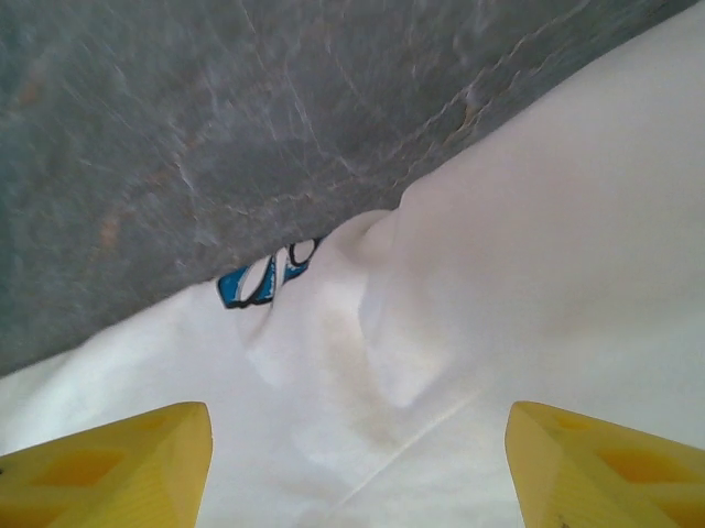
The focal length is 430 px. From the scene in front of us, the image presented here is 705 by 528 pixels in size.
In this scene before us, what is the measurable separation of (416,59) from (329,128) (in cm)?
4.3

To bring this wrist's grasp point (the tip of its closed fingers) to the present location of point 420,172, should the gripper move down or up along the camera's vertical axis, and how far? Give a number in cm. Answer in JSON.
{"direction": "up", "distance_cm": 6.9}

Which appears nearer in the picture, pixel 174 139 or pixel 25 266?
pixel 174 139

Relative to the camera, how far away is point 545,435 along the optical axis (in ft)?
0.250

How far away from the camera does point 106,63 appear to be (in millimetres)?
222

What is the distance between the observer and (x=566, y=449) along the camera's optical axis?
70mm

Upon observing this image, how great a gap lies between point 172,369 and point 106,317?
0.176ft

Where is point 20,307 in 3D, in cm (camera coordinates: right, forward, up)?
(-21.1, 26.7, -2.9)

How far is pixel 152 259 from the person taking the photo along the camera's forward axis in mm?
221

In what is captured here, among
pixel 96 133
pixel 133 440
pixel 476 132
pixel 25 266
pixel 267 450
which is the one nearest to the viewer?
pixel 133 440

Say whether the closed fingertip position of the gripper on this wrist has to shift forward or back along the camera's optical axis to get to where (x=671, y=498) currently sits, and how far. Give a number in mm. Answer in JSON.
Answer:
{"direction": "back", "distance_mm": 36}

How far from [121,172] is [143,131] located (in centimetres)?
2.6

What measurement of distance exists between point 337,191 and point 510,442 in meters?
0.118

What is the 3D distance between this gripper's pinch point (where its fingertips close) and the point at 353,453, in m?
0.087

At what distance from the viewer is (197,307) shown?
0.210 meters

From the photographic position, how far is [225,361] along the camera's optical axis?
0.208 meters

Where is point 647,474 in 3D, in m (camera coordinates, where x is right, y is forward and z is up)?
(0.048, 0.071, -0.036)

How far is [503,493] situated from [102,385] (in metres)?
0.214

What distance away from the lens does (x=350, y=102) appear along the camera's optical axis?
17.4 centimetres

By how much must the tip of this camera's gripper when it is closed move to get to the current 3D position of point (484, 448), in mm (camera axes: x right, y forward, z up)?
(43, 54, -30)

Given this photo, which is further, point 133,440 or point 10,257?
point 10,257

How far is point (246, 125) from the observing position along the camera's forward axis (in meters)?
0.193

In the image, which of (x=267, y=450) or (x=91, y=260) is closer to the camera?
(x=267, y=450)

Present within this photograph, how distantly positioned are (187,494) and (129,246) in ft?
0.579

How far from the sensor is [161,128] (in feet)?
0.695

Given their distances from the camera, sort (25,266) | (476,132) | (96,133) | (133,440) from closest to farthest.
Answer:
(133,440)
(476,132)
(96,133)
(25,266)

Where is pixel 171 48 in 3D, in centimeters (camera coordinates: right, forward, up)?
(-8.9, 20.5, 10.2)
